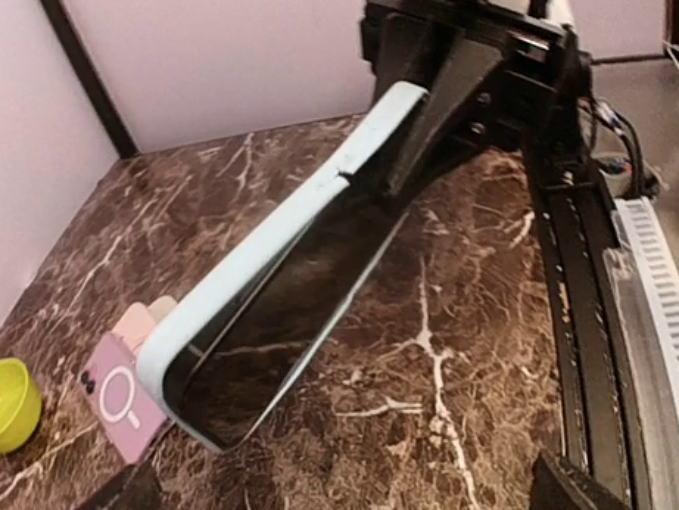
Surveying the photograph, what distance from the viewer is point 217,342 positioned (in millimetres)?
141

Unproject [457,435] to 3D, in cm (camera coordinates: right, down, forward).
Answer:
(8.8, 13.7, 35.9)

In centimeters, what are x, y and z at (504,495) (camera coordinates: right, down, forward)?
(11.4, 16.9, 31.4)

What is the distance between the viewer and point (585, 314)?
1.303 feet

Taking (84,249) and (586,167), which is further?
(84,249)

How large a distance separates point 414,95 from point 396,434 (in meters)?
0.276

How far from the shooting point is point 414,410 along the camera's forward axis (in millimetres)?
385

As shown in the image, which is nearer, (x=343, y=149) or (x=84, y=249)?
(x=343, y=149)

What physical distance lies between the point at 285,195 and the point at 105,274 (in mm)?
266

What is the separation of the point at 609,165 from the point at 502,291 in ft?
0.713

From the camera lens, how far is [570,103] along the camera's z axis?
0.501 m

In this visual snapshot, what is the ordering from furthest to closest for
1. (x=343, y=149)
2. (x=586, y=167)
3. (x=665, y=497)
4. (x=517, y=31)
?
1. (x=586, y=167)
2. (x=665, y=497)
3. (x=517, y=31)
4. (x=343, y=149)

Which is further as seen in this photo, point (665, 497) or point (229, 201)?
point (229, 201)

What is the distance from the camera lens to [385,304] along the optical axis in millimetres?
471

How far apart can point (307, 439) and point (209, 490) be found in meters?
0.092

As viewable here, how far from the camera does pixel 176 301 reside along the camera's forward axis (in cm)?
55.8

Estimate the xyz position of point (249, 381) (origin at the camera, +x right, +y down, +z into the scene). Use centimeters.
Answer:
(-2.9, 4.1, 16.1)

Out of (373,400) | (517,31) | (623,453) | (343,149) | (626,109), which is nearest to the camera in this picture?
(343,149)

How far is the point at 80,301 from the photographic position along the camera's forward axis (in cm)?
60.4

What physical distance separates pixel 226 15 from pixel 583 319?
2.226ft

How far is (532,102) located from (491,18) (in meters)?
0.044

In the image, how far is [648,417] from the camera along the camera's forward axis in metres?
0.314

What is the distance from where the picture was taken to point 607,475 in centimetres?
29.8
